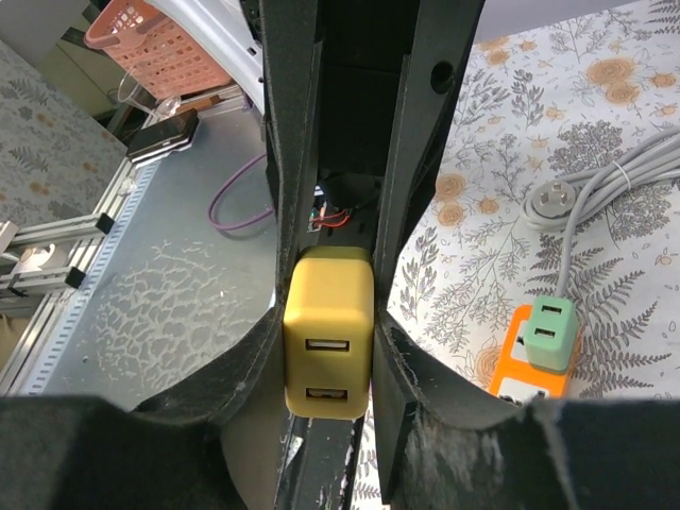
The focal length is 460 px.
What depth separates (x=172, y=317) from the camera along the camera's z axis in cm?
58.3

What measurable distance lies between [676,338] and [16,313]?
93.7 cm

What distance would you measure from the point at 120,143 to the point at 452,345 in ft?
7.99

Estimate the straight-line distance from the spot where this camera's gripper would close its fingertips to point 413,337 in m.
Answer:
0.30

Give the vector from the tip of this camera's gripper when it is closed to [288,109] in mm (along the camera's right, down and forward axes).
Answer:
(-13, -68, 2)

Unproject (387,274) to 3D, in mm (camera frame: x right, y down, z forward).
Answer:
(15, 6, 151)

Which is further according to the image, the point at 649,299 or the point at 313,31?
the point at 649,299

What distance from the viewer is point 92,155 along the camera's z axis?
223.4cm

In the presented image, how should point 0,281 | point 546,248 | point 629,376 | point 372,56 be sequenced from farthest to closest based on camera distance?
point 0,281
point 546,248
point 629,376
point 372,56

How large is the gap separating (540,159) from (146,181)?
64.8cm

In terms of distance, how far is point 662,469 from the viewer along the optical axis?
0.03 metres

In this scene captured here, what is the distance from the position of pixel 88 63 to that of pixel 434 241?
9.197ft

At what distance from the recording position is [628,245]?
1.297 ft

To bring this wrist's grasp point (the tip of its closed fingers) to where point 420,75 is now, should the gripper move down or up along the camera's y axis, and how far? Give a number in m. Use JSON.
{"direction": "up", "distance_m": 0.078}

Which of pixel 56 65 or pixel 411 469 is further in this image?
pixel 56 65

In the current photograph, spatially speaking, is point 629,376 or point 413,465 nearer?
point 413,465

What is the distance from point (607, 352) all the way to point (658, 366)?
0.03 meters

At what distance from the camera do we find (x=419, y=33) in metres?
0.15

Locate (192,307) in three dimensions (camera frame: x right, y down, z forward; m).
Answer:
(-0.186, 0.066, 0.577)

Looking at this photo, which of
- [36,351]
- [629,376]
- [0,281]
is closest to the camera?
[629,376]

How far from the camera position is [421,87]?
5.87 inches

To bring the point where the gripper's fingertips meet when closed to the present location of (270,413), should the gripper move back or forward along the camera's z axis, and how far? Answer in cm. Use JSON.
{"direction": "back", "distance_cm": 5.3}

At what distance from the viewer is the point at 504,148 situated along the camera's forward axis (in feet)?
1.68

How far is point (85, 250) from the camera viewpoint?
2.513 feet

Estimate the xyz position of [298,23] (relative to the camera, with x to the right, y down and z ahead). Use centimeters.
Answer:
(-1.4, -7.4, 14.7)

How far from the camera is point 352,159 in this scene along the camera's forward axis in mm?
205

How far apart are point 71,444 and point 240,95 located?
88.5 cm
